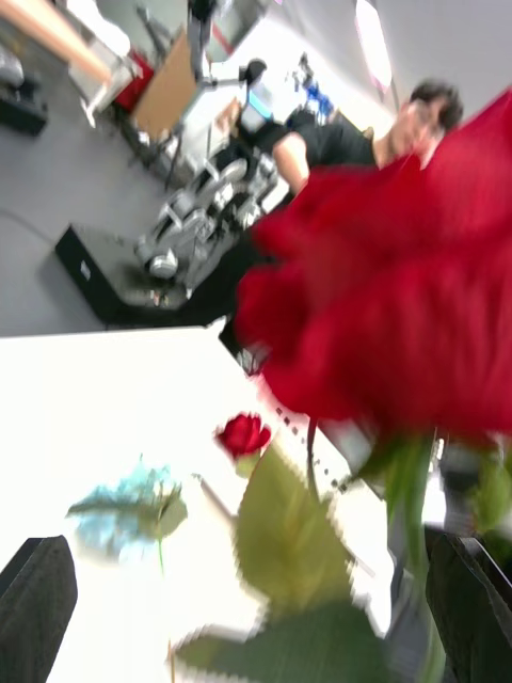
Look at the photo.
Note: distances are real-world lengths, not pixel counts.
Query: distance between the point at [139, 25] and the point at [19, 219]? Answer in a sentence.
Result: I get 345 centimetres.
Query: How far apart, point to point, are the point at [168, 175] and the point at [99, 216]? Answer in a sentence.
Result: The distance is about 207 centimetres.
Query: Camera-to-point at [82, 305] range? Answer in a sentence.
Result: The camera is 216 centimetres from the point at [82, 305].
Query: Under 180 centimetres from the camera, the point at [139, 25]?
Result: nope
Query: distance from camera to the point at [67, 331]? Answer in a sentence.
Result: It's about 194 centimetres away.
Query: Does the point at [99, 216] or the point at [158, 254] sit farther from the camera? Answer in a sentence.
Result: It would be the point at [99, 216].
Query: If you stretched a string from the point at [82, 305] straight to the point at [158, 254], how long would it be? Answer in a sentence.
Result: They're about 51 centimetres apart.
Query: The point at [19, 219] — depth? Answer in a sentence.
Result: It's about 228 centimetres away.
